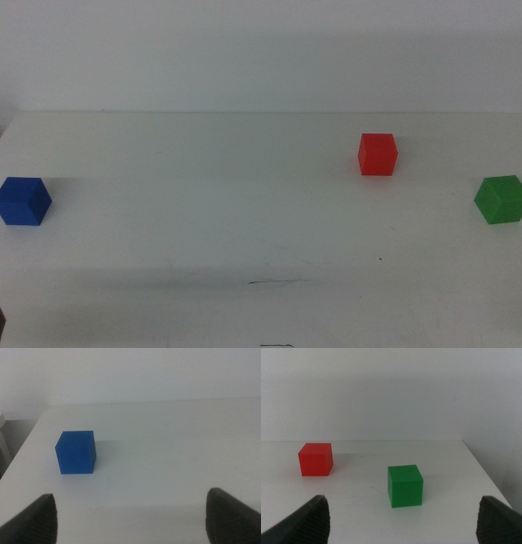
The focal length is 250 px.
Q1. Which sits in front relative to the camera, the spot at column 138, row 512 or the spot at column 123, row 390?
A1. spot at column 138, row 512

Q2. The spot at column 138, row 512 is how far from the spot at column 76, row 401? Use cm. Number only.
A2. 39.5

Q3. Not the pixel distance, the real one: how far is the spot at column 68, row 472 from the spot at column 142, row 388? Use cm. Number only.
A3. 31.5

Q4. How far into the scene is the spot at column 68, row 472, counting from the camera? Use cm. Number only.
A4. 39.0

